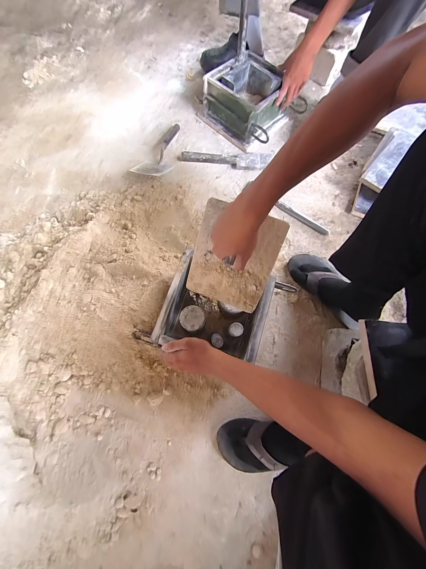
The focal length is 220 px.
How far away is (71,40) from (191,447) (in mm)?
1629

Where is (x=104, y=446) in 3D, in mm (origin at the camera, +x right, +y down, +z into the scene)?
(-262, 390, 529)

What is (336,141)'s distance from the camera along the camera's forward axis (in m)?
0.30

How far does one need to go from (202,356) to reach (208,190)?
0.56 m

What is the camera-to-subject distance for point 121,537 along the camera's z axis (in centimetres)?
49.2

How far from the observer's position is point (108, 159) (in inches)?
30.15

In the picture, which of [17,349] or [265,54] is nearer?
[17,349]

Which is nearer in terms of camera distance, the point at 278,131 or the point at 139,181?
the point at 139,181

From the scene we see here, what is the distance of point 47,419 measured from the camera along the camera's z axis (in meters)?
0.54

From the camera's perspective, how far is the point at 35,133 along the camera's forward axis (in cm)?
77.6

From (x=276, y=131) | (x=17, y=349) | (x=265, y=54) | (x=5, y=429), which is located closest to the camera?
(x=5, y=429)

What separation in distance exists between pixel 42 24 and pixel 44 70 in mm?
352

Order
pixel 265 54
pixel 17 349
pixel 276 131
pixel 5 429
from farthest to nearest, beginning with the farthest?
pixel 265 54, pixel 276 131, pixel 17 349, pixel 5 429

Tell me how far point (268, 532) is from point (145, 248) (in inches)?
30.15

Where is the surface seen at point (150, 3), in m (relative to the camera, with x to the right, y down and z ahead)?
(-0.297, -1.329, 1.040)

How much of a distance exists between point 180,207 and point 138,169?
0.595 ft

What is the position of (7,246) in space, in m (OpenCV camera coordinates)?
(-0.631, -0.116, 0.674)

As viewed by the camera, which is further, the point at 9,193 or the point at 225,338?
the point at 9,193

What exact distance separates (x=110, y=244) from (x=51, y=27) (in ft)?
3.88

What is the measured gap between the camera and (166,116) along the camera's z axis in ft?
2.74

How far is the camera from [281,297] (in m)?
0.66

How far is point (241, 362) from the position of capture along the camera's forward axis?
1.322 ft

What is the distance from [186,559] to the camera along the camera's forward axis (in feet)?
1.59
